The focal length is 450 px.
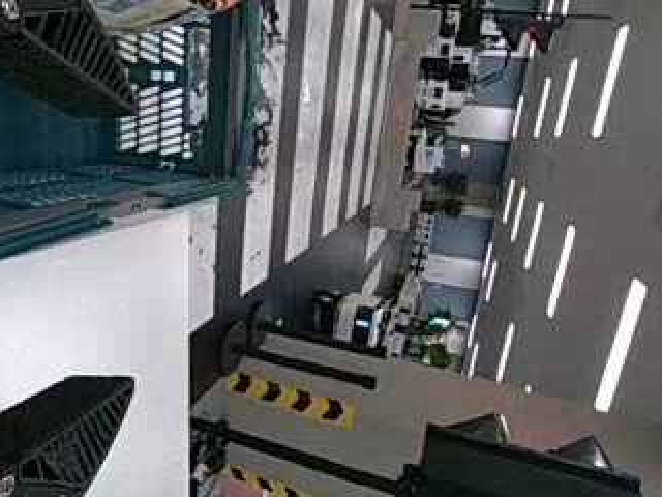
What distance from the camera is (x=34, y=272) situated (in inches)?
15.74

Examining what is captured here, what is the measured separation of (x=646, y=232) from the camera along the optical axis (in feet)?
12.62

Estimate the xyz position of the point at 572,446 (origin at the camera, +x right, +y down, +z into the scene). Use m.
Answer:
(0.919, 0.758, 1.766)

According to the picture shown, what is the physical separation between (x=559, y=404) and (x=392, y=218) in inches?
165.97

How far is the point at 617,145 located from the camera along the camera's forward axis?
4.94m

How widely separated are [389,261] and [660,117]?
6943 mm

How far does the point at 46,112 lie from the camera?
382 millimetres

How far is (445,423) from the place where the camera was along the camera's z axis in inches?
101.01

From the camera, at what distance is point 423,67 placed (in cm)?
869.5

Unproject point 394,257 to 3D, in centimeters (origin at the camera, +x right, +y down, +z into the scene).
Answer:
(153.4, 22.7, 1121.4)

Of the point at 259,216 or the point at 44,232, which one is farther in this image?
the point at 259,216

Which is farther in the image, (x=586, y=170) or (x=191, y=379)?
(x=586, y=170)

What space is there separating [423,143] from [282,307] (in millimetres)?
6317

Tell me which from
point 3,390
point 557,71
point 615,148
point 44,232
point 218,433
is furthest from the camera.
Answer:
point 557,71

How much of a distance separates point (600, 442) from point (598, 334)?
7.144 ft

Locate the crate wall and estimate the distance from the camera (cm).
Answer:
(73,222), 24.5 cm

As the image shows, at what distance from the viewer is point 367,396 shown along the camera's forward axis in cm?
273.1

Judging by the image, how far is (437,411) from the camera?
8.770 feet
